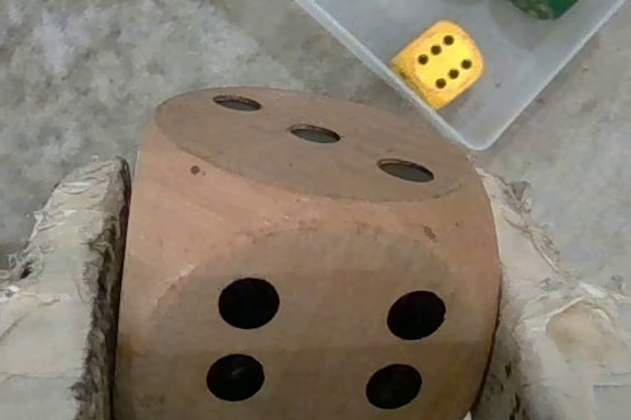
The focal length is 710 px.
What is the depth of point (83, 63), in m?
0.57
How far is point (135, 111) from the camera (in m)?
0.57
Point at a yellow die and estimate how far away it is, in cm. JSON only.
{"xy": [437, 61], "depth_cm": 50.0}
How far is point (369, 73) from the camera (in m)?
0.56
